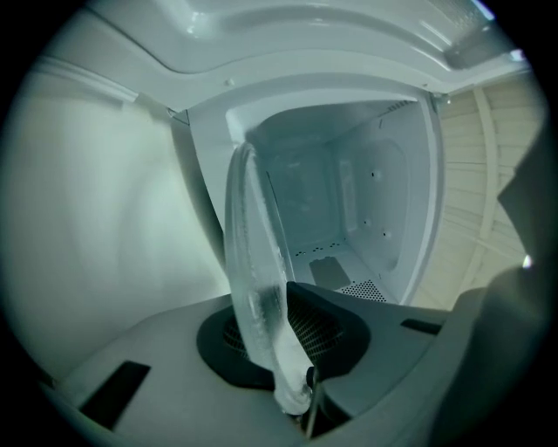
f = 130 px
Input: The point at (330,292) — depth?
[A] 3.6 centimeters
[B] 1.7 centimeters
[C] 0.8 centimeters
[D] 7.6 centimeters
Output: D
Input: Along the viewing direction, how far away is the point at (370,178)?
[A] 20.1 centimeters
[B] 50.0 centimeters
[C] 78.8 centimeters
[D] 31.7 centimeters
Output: A
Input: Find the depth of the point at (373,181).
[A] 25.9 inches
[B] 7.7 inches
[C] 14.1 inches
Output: B
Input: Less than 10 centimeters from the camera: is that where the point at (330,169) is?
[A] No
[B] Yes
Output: A
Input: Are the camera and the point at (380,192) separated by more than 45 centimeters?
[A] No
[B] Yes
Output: A
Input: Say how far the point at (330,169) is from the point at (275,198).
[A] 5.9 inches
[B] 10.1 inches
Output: A
